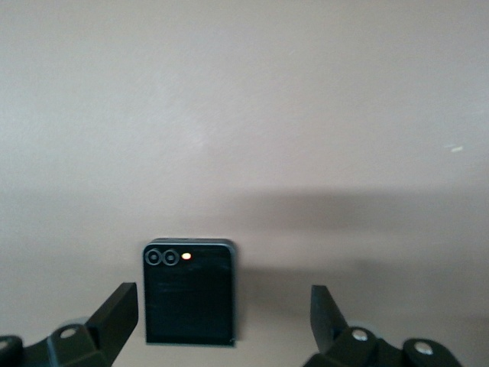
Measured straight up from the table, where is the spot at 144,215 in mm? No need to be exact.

0 mm

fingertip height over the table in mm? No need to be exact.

75 mm

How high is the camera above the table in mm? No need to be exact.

233 mm

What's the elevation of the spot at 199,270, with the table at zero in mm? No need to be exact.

18 mm

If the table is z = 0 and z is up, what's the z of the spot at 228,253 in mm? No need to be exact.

17 mm

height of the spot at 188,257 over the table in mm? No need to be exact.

18 mm

